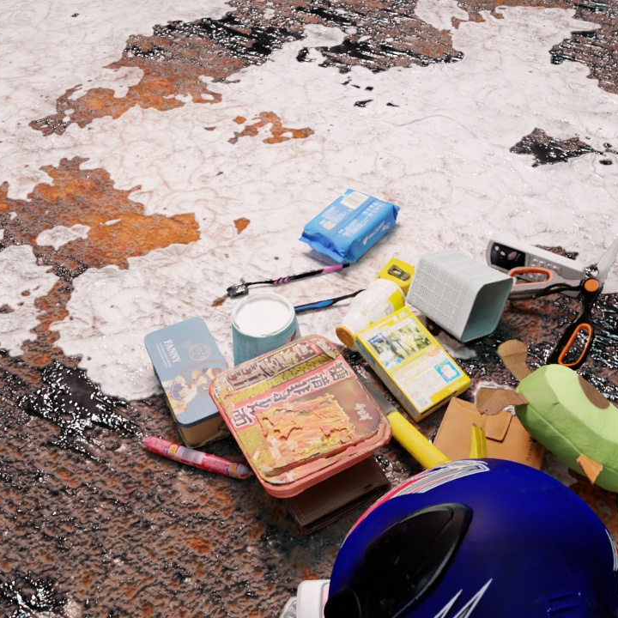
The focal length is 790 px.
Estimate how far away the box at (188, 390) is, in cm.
102.0
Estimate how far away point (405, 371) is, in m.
1.014
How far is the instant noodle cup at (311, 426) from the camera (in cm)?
92.1
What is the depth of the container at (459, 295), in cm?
108.7
